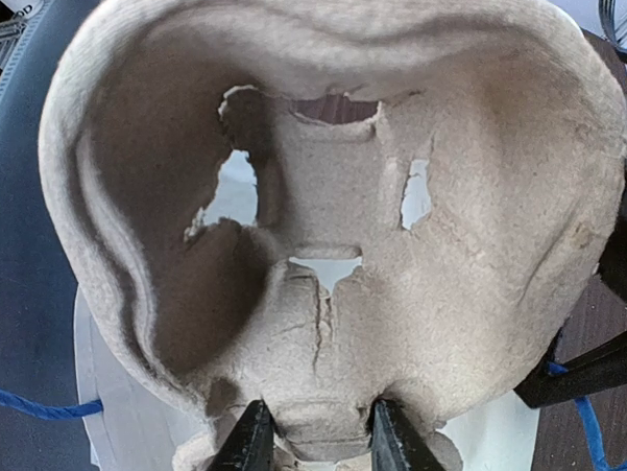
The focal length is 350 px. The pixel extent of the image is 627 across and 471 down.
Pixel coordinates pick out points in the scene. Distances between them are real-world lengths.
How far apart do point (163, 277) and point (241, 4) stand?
0.06 meters

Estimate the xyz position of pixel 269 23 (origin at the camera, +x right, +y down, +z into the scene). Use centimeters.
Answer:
(-0.7, -3.2, 4.7)

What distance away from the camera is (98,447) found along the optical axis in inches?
13.31

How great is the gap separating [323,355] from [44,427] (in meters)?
0.51

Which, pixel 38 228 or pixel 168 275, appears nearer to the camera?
pixel 168 275

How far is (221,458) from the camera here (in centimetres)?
6.4

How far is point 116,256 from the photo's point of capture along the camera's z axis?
0.203 feet

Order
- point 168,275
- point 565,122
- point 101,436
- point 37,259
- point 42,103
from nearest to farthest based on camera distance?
1. point 565,122
2. point 168,275
3. point 101,436
4. point 37,259
5. point 42,103

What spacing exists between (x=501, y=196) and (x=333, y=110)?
37.8 centimetres

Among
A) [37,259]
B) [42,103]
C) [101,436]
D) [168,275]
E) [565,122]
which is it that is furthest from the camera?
[42,103]

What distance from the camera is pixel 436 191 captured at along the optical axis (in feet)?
0.28

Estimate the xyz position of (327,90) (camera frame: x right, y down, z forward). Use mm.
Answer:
(3, -28, 66)

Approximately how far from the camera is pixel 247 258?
0.323 feet

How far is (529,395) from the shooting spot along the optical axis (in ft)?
0.35

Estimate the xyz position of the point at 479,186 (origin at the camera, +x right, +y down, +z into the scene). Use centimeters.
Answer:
(3.9, -1.1, 7.6)

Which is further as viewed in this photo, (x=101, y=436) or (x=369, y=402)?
(x=101, y=436)

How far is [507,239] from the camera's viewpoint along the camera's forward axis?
2.81 inches

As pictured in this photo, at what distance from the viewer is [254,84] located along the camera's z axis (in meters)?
0.07

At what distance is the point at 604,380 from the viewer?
79mm

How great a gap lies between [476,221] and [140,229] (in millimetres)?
75

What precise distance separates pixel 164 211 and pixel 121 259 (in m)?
0.01

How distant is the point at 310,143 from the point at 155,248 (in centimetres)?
4.4

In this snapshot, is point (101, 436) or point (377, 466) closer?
point (377, 466)
